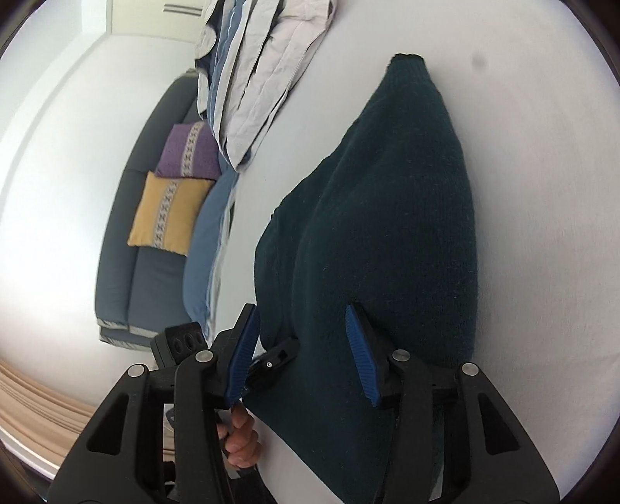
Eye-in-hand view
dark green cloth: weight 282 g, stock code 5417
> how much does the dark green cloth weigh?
282 g
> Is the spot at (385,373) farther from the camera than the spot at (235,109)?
no
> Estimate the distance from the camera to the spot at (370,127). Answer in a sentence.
The depth is 143 mm.
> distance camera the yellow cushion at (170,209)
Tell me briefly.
Roughly 1161 mm from the viewpoint.
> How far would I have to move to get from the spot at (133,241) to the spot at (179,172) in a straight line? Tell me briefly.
About 484 mm, straight-line.
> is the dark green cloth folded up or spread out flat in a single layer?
it's folded up.
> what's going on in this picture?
black gripper fingers with blue pads are at a dark green cloth on a white surface, with a striped cloth nearby and a sofa with purple and yellow cushions in the background.
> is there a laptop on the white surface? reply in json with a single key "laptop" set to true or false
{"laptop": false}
